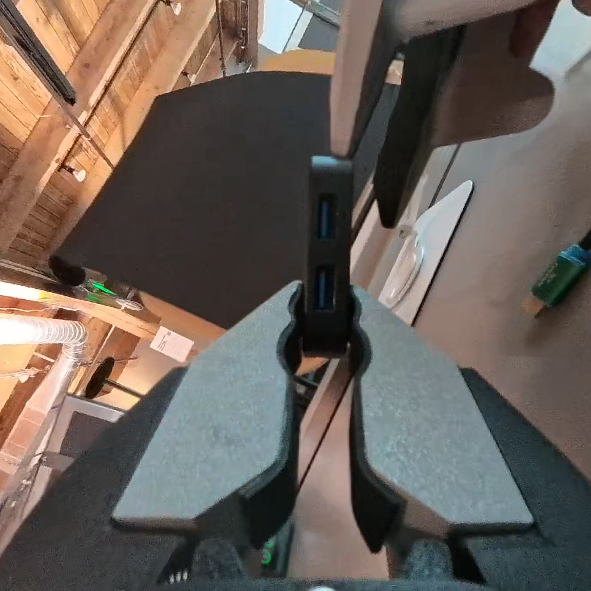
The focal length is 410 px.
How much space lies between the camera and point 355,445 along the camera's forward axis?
0.242ft

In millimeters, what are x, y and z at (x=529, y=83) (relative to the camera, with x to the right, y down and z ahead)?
(91, -80, 158)

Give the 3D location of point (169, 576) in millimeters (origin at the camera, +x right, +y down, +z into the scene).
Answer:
(-17, 40, 57)

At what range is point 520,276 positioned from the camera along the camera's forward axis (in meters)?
0.26

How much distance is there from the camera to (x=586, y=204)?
0.23 meters

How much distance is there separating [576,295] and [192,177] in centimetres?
41.9

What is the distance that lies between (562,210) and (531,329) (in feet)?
0.29

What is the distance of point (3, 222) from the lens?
3957mm

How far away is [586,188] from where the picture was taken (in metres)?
0.24

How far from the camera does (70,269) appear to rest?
473.7 centimetres

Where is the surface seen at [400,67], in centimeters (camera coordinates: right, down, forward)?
(11.0, -22.7, 42.9)

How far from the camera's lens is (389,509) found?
6.5 centimetres

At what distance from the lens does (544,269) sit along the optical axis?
242 mm

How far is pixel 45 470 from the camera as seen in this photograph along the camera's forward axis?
2.495 feet
